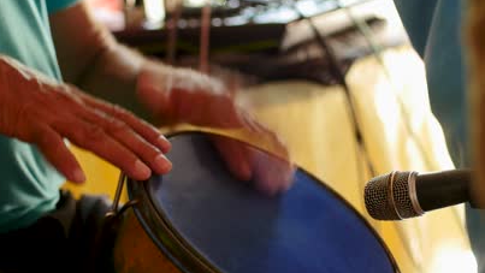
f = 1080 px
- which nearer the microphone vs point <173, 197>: the microphone
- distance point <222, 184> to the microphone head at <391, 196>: 0.55 m
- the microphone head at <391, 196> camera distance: 1.07 m
